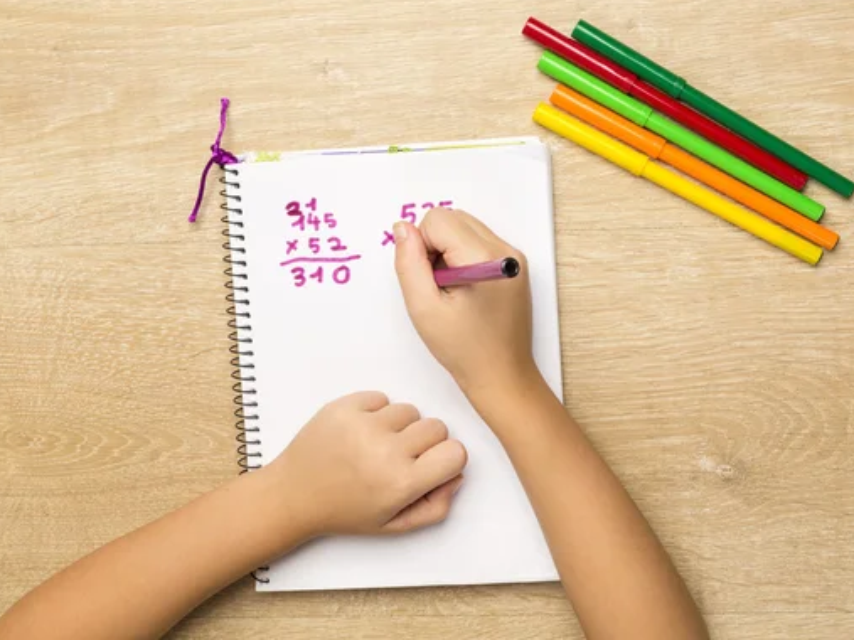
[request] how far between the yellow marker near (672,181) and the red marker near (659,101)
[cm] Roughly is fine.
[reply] 4
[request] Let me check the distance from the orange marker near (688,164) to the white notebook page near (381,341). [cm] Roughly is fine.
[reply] 17
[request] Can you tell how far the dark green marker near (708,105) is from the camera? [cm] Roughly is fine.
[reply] 68
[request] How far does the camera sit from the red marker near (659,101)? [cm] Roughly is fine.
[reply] 68
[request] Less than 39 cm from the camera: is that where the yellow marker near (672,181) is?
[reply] No.
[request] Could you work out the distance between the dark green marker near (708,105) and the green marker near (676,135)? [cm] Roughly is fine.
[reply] 2
